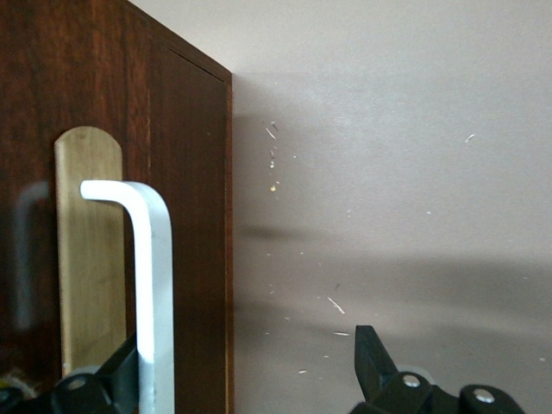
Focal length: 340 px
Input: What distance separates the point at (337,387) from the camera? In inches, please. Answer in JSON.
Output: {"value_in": 10.2}
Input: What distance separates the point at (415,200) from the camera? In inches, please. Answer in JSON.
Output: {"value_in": 9.2}
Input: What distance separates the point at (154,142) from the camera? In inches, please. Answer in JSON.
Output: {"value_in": 7.5}
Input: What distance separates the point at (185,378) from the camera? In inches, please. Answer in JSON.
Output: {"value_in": 8.7}
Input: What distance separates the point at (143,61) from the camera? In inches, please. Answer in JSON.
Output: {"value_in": 7.0}
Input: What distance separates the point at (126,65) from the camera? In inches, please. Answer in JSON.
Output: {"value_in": 6.6}
